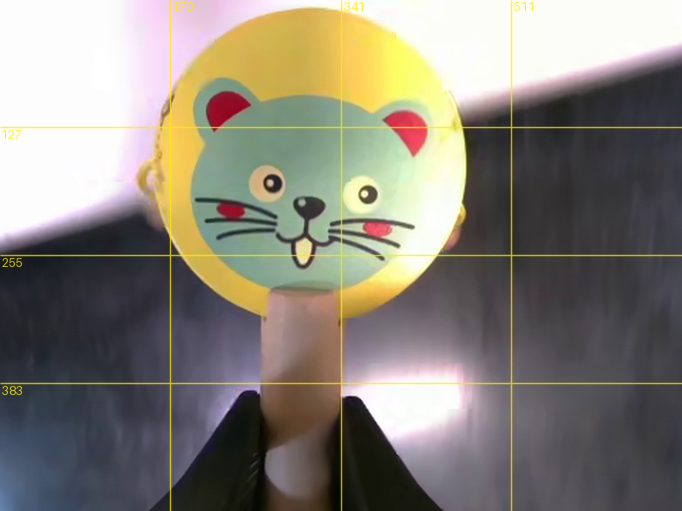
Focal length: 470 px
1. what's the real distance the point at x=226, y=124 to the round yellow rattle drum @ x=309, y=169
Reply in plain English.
Close to 0.6 in.
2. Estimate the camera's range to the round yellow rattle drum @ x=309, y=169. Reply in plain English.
Its depth is about 2.7 in.
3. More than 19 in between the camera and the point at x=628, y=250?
No.
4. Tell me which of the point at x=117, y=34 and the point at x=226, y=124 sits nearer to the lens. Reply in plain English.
The point at x=226, y=124, I think.
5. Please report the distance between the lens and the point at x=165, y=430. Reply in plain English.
It's roughly 8.7 in from the lens.
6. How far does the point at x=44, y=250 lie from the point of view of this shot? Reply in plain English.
I'd estimate 8.4 in.
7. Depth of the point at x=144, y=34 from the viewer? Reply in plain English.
Its depth is about 5.1 in.
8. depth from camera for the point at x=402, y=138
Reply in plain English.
Roughly 2.8 in.
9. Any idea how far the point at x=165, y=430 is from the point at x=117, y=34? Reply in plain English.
Just about 7.0 in.
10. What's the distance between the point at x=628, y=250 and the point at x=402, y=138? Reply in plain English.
Close to 8.5 in.
